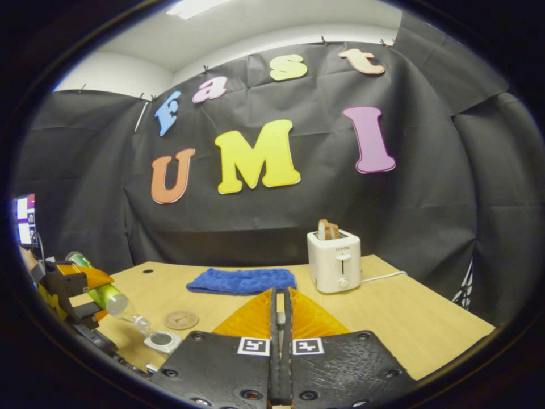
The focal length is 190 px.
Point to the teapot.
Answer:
(162, 341)

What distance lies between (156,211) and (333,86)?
3.696ft

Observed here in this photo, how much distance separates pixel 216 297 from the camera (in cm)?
44.8

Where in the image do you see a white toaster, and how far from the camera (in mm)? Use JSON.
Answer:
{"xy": [335, 261], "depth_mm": 387}

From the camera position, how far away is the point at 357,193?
22.90 inches

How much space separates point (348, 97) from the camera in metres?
0.61

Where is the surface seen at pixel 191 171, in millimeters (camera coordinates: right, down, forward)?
(-397, -184, 813)

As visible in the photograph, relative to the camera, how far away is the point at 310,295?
0.41 meters

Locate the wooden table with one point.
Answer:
(417, 329)

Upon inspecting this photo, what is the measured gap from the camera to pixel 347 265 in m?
0.38

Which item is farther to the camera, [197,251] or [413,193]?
[197,251]

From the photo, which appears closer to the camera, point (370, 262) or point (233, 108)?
point (370, 262)

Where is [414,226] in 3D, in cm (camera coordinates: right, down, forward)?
(49.4, 8.4, 49.2)

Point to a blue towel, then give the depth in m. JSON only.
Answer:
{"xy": [241, 280], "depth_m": 0.526}

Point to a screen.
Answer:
[24,218]

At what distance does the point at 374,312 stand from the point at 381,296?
69 millimetres

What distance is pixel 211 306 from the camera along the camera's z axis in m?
0.39

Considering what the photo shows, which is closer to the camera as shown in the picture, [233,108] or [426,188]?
[426,188]

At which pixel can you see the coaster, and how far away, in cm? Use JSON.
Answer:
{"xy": [180, 320], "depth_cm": 30.6}

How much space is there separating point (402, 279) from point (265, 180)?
0.60 meters

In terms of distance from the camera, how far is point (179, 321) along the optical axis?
0.974 ft

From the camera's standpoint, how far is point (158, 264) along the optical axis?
78.4 centimetres

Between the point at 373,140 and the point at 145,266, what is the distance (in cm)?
125.7
